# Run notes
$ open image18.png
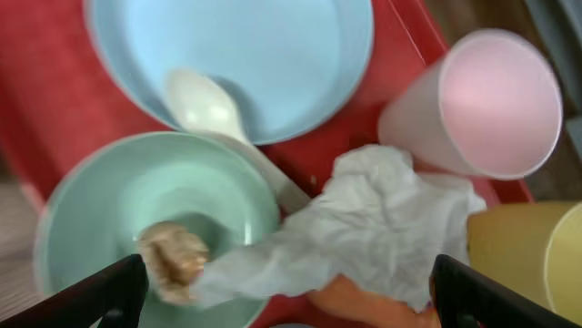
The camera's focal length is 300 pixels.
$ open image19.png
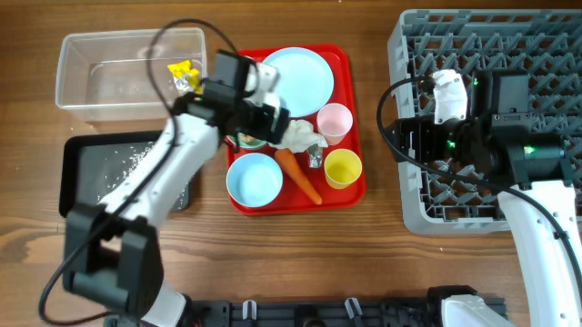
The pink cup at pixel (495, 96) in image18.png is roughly 3.2 in across.
